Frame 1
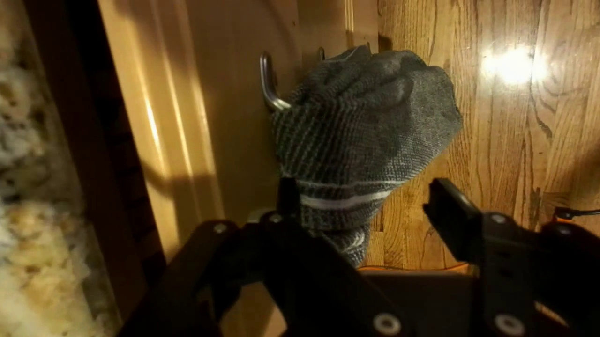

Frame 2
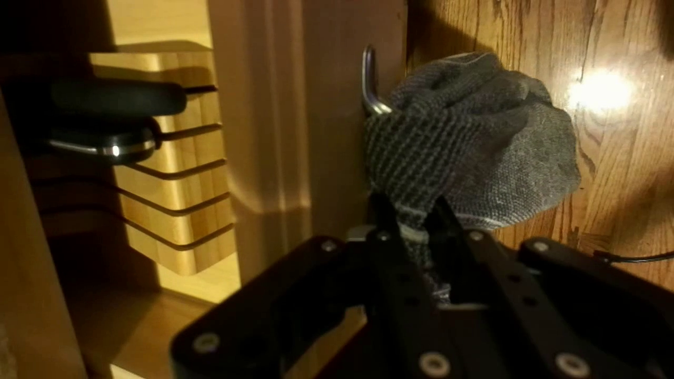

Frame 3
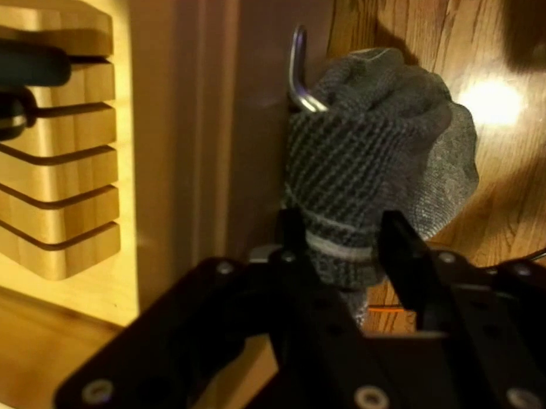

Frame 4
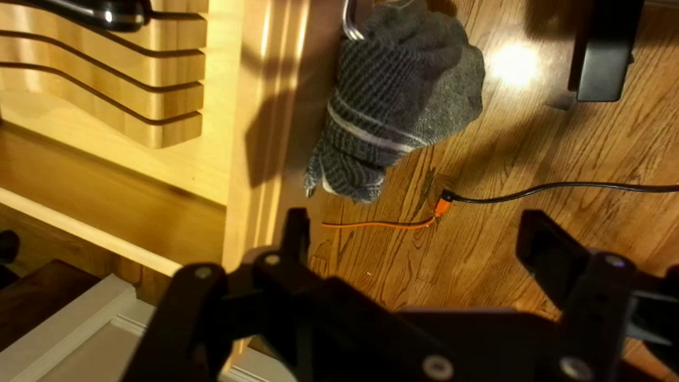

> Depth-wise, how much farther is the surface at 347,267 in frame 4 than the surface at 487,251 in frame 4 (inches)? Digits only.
7.0
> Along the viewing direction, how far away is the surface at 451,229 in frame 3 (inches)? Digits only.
38.0
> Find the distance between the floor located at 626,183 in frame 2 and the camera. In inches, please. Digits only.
32.9
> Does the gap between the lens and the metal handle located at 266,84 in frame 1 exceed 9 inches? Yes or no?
No.
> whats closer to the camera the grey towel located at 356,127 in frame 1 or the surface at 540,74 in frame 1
grey towel located at 356,127 in frame 1
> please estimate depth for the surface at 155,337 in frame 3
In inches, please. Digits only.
3.6
